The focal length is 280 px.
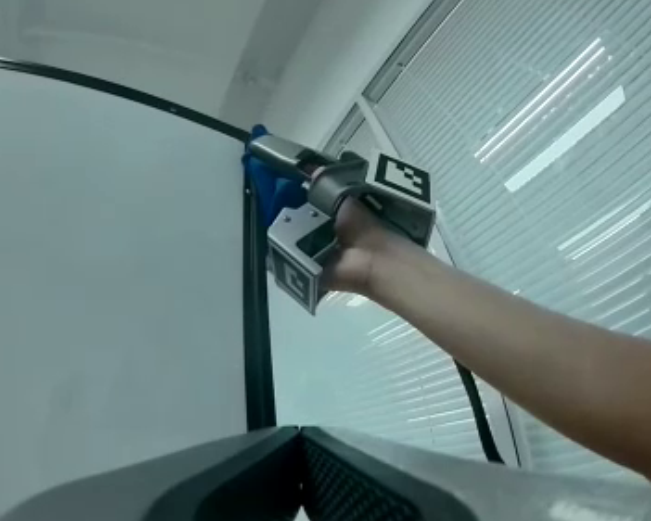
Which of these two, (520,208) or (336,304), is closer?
(520,208)

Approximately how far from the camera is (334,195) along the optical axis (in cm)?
20.2

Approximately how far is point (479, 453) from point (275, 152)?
1.971 ft

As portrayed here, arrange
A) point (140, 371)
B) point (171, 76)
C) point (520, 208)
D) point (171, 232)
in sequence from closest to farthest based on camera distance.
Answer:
point (140, 371) < point (171, 232) < point (520, 208) < point (171, 76)

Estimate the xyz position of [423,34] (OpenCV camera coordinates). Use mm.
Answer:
(310, -689, 722)

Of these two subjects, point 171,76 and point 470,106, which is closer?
point 470,106

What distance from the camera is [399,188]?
215 mm

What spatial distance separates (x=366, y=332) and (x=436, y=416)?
0.945ft

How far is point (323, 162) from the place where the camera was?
9.57 inches

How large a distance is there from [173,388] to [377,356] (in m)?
0.63

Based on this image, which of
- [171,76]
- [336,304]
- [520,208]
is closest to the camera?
[520,208]

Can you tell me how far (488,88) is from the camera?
1.868 ft

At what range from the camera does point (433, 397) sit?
0.55 metres

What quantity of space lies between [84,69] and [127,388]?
2140 mm

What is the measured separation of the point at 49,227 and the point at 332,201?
7.69 inches

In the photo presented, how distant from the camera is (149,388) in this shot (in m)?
0.13

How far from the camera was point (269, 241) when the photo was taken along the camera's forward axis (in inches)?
7.71

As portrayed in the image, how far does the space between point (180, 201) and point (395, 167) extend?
17.9cm

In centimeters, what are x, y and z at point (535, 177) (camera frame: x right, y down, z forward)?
(40.1, -16.3, 47.2)

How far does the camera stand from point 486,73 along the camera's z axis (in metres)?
0.57

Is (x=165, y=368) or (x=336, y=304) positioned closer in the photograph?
(x=165, y=368)

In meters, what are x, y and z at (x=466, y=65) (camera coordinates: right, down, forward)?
(0.369, -0.502, 0.621)

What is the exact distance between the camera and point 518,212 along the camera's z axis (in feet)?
1.61
